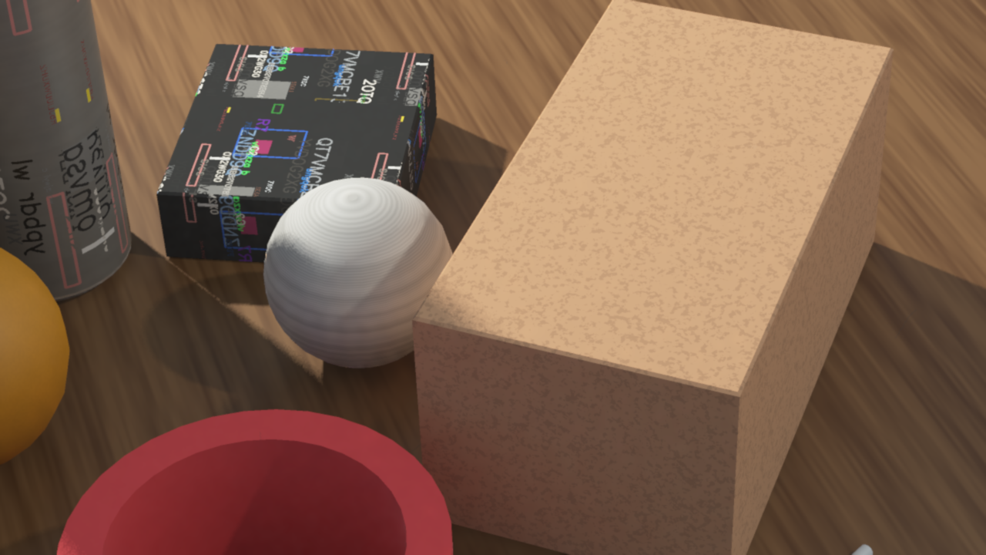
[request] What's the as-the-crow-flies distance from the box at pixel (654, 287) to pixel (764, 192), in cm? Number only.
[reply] 5.1
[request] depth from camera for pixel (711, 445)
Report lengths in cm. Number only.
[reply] 56.7
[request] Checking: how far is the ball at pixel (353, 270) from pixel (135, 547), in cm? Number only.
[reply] 10.7
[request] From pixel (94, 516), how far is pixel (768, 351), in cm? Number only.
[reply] 17.8
